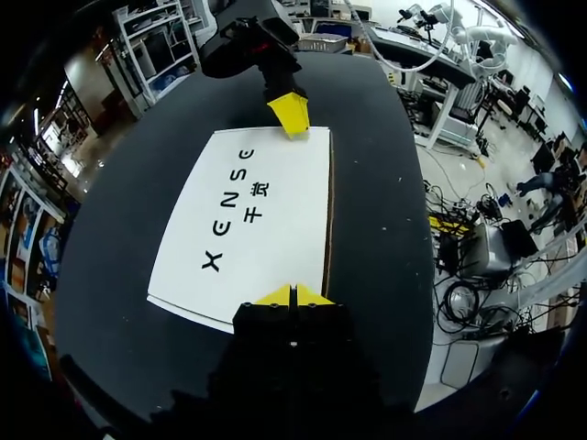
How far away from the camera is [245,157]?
17.2 cm

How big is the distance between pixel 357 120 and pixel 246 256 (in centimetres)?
24.4

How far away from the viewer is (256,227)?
14.1 cm

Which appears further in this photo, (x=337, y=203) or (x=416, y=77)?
(x=416, y=77)

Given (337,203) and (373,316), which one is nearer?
(373,316)

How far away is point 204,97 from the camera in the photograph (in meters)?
0.35

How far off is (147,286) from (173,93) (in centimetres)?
58.5

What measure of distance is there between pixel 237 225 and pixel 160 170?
8.19 inches

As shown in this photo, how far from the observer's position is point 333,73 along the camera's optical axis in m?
0.35

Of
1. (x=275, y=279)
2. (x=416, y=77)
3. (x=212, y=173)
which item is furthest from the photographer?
(x=416, y=77)

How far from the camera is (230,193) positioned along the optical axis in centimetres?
15.7

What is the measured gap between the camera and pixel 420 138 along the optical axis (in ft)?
4.09

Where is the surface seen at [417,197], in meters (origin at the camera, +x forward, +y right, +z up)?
(0.183, 0.136, 0.020)

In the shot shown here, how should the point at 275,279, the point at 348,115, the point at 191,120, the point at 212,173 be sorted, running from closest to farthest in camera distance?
1. the point at 275,279
2. the point at 212,173
3. the point at 348,115
4. the point at 191,120

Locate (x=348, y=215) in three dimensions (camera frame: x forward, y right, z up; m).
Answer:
(0.180, 0.051, 0.000)

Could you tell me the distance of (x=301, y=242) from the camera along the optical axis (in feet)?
0.43

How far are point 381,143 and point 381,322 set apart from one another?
0.692 ft

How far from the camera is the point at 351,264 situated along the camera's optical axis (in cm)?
15.8

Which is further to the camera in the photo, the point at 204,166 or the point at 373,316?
the point at 204,166

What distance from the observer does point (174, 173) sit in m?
0.23

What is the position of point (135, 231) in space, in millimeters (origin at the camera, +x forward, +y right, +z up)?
(195, -215, -21)

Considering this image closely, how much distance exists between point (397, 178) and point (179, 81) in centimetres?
222.0

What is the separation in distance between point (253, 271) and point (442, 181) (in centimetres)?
150.4
